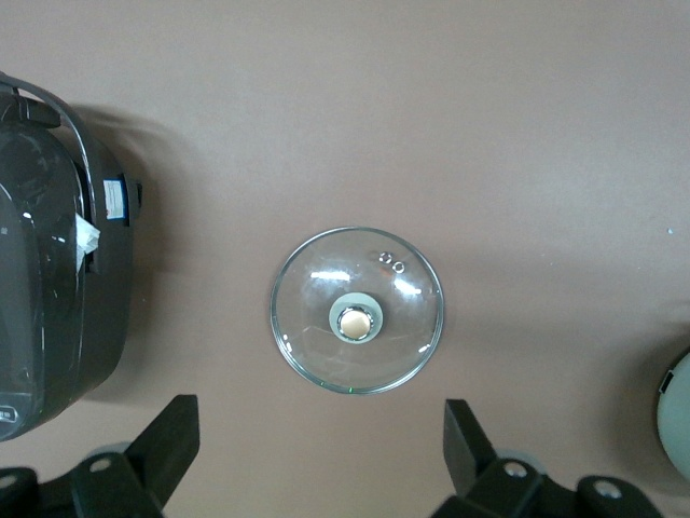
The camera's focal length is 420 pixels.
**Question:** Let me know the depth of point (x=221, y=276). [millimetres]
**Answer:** approx. 588mm

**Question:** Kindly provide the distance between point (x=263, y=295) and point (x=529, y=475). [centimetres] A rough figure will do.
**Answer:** approx. 52cm

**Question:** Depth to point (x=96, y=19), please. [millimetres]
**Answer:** approx. 539mm

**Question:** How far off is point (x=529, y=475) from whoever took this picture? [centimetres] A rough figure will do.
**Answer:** approx. 10cm

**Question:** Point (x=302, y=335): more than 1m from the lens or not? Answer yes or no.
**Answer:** no

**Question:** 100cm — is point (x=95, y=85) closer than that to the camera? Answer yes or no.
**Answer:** yes

